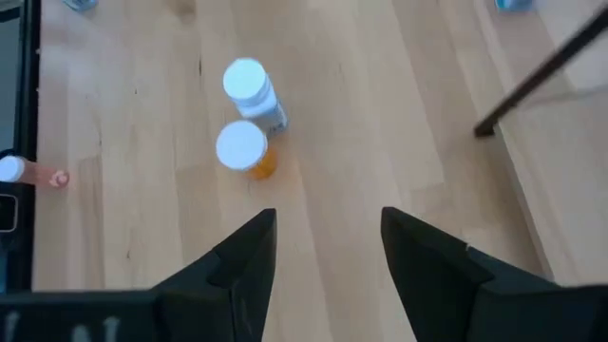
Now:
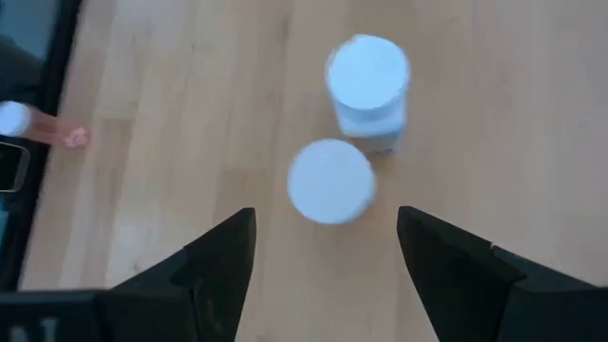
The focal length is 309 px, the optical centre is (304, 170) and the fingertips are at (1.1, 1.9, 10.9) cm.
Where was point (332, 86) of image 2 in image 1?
[227, 90]
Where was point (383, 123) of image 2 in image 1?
[264, 105]
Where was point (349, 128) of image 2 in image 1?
[245, 113]
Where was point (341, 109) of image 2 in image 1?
[236, 102]
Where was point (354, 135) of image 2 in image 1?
[250, 116]
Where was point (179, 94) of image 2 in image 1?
[132, 128]
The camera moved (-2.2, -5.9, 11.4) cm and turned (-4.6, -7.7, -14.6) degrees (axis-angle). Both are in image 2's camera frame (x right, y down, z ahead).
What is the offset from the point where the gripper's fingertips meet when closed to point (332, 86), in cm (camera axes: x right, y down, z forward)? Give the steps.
Same point in image 1: (227, 90)
Lens distortion: small
Without the rotation = (227, 90) rotated by (4.6, 7.7, 14.6) degrees = (294, 53)
Parallax in x = 294 − 332 = -38 px
Pixels from centre = 294 − 304 = -10 px
Depth = (focal length × move right − pixels from centre × move ahead) ÷ parallax = (309 × (-2.2) − (-10) × 11.4) ÷ (-38) = (-679.8 − (-114)) ÷ (-38) = -565.8 ÷ (-38) = 14.9 cm
Right of the camera = (x − centre x) × depth ÷ focal length = (332 − 304) × 14.9 ÷ 309 = 1.4 cm
Down from the camera = (y − centre y) × depth ÷ focal length = (86 − 170) × 14.9 ÷ 309 = -4.1 cm
Offset = (right, down, depth) − fingertips = (1.4, -4.1, 14.9) − (1.1, 1.9, 10.9) = (0.3, -6.0, 4.0) cm
If I closed now, would that point be between the fingertips? no
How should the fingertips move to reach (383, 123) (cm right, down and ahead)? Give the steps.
Same point in image 1: (264, 105)
Lens distortion: small
Without the rotation = (264, 105) rotated by (4.6, 7.7, 14.6) degrees = (326, 76)
Parallax in x = 326 − 383 = -57 px
Pixels from centre = 326 − 304 = 22 px
Depth = (focal length × move right − pixels from centre × move ahead) ÷ parallax = (309 × (-2.2) − 22 × 11.4) ÷ (-57) = (-679.8 − 250.8) ÷ (-57) = -930.6 ÷ (-57) = 16.3 cm
Right of the camera = (x − centre x) × depth ÷ focal length = (383 − 304) × 16.3 ÷ 309 = 4.2 cm
Down from the camera = (y − centre y) × depth ÷ focal length = (123 − 170) × 16.3 ÷ 309 = -2.5 cm
Offset = (right, down, depth) − fingertips = (4.2, -2.5, 16.3) − (1.1, 1.9, 10.9) = (3.1, -4.4, 5.4) cm
If I closed now, would that point be between the fingertips? no
